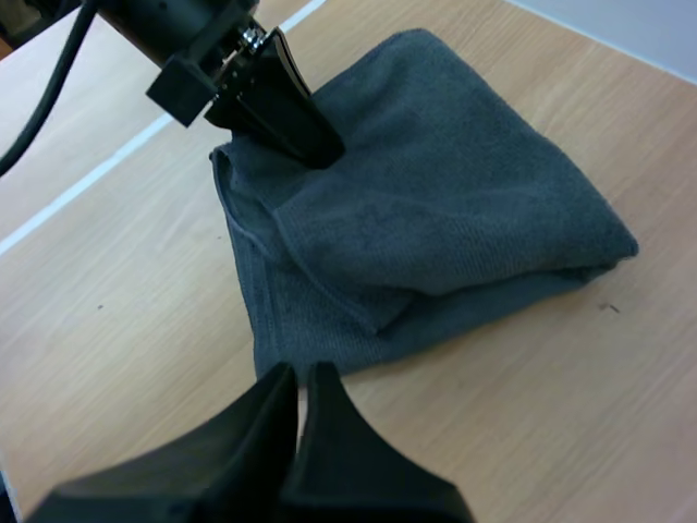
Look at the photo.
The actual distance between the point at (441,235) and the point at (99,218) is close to 0.253 m.
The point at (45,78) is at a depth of 0.392 m.
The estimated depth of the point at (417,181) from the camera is 0.233 m.
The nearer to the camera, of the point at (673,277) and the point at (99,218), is the point at (673,277).
